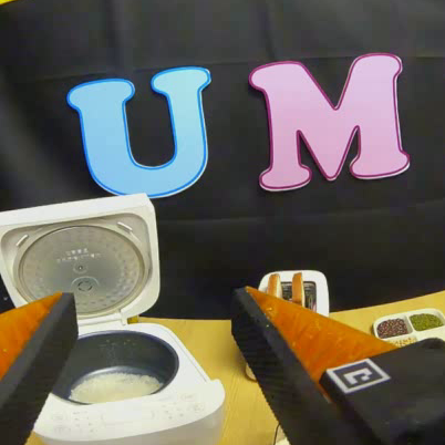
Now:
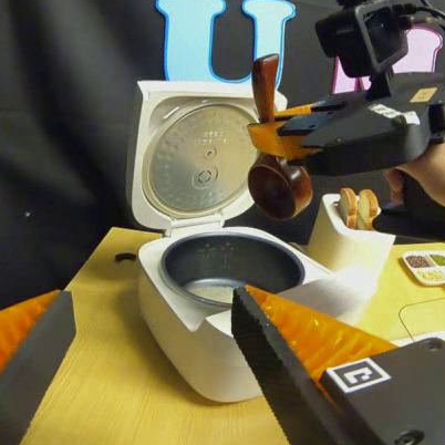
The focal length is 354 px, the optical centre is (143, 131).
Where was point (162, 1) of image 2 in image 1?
[73, 96]
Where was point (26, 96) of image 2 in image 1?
out of view
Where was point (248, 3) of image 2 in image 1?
[157, 80]
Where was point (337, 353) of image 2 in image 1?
on the gripper
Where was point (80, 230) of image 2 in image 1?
hidden
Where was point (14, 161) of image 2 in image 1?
out of view
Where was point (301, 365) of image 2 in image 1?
on the gripper
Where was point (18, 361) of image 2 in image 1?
on the gripper
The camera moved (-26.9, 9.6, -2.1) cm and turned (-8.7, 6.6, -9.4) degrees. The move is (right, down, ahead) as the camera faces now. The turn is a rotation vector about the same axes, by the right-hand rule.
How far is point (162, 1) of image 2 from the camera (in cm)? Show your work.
Match in image 1: (73, 96)
Lens distortion: too large to triangulate
Estimated depth: about 77.8 cm
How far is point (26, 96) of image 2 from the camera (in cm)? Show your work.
Match in image 1: out of view, so can't triangulate
Estimated depth: about 84.9 cm
